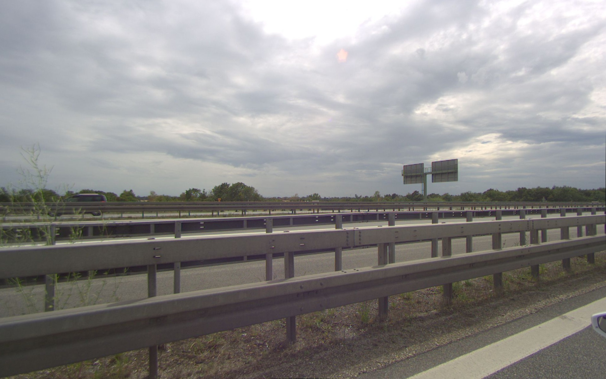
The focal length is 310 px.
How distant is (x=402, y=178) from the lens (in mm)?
73462

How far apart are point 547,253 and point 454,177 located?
2441 inches

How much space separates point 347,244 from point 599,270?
21.4 ft

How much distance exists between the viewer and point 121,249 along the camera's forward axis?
794cm

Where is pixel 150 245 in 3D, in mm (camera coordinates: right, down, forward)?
(-4193, 1404, 8421)

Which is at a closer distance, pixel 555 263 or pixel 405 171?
pixel 555 263

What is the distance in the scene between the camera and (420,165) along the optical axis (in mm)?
67025

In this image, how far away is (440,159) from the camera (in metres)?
64.7

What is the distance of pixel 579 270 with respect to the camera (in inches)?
254

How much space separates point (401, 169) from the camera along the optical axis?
240 ft

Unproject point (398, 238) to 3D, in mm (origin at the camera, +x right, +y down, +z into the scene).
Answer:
(1148, 552, 3832)

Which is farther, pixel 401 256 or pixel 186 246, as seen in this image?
pixel 186 246

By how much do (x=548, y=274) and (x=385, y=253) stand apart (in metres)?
3.31

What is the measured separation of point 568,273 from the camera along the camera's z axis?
613cm

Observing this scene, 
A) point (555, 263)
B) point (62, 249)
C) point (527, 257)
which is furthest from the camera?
point (62, 249)

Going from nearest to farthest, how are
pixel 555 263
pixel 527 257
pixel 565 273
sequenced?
1. pixel 527 257
2. pixel 565 273
3. pixel 555 263

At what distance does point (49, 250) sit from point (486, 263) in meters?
9.44

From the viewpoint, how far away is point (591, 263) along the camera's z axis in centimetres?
711

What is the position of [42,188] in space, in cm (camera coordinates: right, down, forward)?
(-232, -3, 274)

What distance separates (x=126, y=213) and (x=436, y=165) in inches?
2363

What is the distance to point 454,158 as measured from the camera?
6194cm

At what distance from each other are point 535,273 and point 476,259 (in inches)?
111

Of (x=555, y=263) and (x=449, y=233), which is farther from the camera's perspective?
(x=555, y=263)
